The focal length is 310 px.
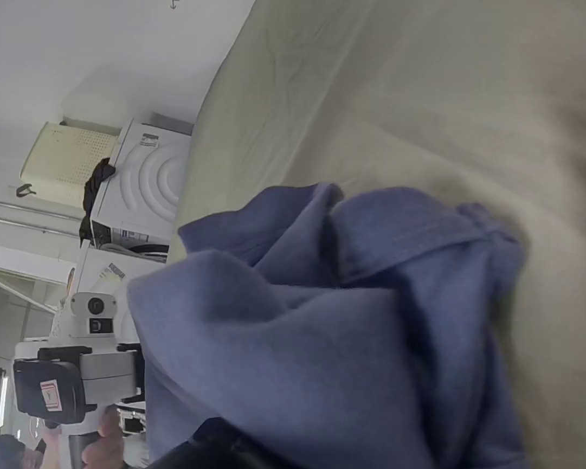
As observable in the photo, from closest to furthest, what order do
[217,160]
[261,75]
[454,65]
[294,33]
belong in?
[454,65]
[294,33]
[261,75]
[217,160]

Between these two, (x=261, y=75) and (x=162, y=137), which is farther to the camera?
(x=162, y=137)

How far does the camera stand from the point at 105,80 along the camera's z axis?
115.6 centimetres

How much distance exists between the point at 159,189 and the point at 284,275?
48.64 inches

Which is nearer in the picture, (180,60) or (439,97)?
(439,97)

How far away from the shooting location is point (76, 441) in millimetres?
179

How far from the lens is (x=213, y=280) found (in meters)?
0.079

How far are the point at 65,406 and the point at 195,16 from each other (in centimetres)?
124.0

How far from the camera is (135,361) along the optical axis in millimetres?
187

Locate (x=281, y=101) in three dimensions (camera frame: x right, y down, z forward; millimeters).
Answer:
(-6, -107, 236)

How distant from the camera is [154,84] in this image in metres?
1.219

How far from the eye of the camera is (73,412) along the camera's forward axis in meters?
0.131

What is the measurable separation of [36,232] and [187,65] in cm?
146.6

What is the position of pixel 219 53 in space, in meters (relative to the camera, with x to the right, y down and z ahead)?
(-0.256, -0.739, 1.096)

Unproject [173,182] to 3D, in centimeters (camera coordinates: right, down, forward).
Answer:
(-49.6, -23.1, 123.3)

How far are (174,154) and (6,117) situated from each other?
1.173m

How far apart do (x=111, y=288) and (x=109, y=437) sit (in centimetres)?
89.6

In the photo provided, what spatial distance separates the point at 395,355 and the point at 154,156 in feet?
4.526

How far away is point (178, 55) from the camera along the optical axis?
1091 mm

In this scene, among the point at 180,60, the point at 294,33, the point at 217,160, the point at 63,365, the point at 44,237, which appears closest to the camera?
the point at 63,365

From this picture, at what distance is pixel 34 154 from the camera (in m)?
1.138

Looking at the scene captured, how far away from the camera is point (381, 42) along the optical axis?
4.89 inches

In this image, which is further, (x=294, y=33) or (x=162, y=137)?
(x=162, y=137)
